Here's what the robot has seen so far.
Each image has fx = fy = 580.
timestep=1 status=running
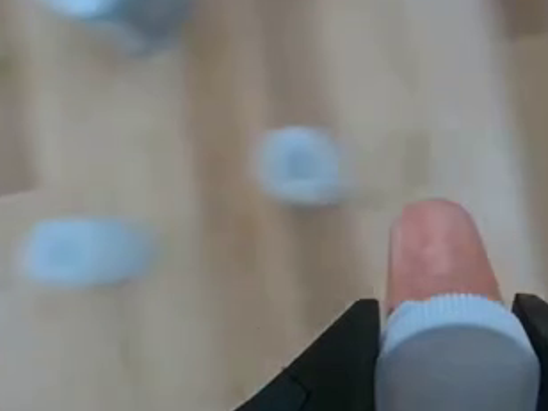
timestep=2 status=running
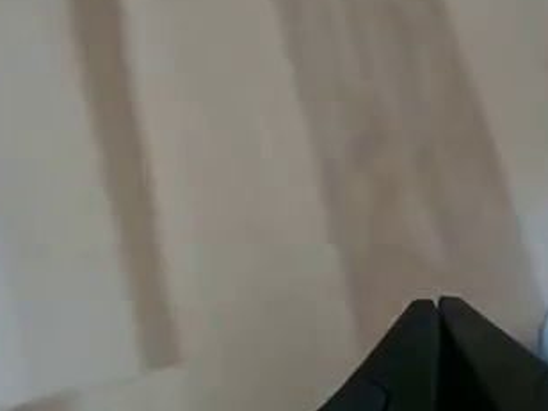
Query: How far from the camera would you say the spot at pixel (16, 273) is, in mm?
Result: ~161 mm
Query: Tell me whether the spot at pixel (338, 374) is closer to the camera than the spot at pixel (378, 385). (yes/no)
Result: no
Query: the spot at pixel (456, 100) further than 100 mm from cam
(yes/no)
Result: yes
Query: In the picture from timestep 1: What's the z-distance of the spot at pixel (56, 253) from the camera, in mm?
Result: ~278 mm
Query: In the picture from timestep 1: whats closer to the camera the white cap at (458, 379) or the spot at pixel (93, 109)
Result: the white cap at (458, 379)
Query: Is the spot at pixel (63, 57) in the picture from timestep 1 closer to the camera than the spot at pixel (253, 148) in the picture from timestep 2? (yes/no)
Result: no
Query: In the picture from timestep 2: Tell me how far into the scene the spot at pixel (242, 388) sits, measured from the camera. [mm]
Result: ~141 mm
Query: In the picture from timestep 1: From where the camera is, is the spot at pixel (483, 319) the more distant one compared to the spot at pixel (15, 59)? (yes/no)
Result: no
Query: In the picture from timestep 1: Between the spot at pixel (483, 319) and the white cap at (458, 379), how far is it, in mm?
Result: ~10 mm
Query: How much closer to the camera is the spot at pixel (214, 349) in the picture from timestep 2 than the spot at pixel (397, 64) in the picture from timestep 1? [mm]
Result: 164 mm
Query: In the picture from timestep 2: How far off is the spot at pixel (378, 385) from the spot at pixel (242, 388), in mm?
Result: ~77 mm
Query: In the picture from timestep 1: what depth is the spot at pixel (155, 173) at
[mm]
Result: ~335 mm
